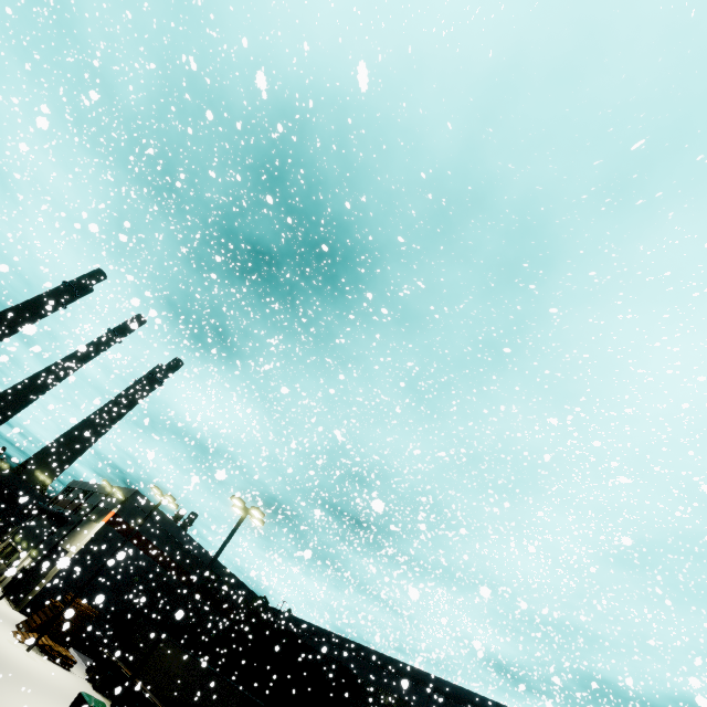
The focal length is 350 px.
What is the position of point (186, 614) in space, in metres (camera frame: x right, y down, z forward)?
(-17.03, 26.58, 35.97)

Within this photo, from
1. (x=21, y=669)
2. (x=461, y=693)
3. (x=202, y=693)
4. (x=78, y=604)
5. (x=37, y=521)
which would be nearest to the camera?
(x=21, y=669)

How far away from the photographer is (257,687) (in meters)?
24.9

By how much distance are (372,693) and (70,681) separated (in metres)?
23.3

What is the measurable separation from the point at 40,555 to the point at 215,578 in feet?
54.8

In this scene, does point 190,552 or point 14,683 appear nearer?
point 14,683

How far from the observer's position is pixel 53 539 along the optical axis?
117ft

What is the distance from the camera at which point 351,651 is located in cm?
3381

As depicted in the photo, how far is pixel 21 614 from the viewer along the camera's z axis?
27078mm

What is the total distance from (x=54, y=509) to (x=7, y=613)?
16.9 m

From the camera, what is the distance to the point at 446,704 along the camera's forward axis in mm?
27406

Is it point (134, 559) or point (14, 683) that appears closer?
point (14, 683)

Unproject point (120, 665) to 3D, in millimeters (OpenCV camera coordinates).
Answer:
(-14544, 19518, 22109)

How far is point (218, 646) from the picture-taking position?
95.8ft

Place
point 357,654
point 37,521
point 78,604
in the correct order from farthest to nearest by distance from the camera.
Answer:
point 37,521 → point 357,654 → point 78,604

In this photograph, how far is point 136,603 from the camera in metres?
33.0

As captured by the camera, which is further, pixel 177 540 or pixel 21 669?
pixel 177 540

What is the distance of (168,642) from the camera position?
2611 cm

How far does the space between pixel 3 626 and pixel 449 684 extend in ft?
102

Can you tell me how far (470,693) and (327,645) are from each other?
14587 millimetres

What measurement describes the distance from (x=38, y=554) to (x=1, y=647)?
22392mm

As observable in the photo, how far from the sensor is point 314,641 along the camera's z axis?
3669cm

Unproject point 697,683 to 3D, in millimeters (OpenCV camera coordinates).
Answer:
(6000, 5750, 6164)
